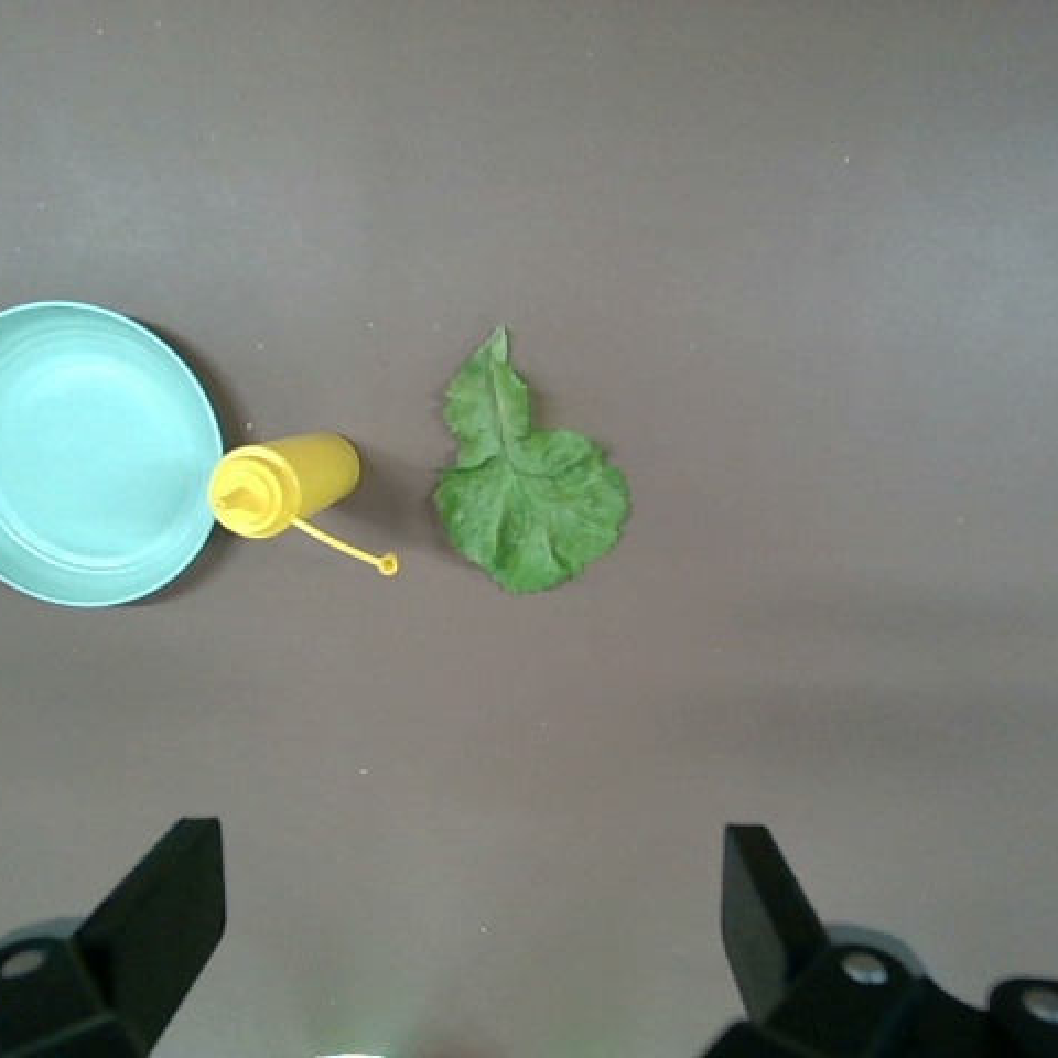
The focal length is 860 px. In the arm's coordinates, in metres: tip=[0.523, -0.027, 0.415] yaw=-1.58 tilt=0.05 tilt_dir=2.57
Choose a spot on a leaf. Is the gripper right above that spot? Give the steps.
Leaf: at (534, 505)
Spot straight below the gripper: (532, 523)
Gap right in the picture ≈ 0.002 m
Gap up in the picture ≈ 0.012 m
Picture right, in the arm's axes = (cos(yaw), sin(yaw)) = (cos(-1.58), sin(-1.58)) = (-0.009, -1.000)
Picture up, in the arm's axes = (-sin(yaw), cos(yaw)) = (1.000, -0.009)
Move = gap right × picture right + gap up × picture up = 0.002 × (-0.009, -1.000) + 0.012 × (1.000, -0.009) = (0.012, -0.002) m
Goal = tip + move = (0.523, -0.027) + (0.012, -0.002) = (0.535, -0.029) m
Distance to move = √(0.012² + (-0.002)²) = 0.012 m
Lined up (within 0.02 m)? 0.012 < 0.02, so yes
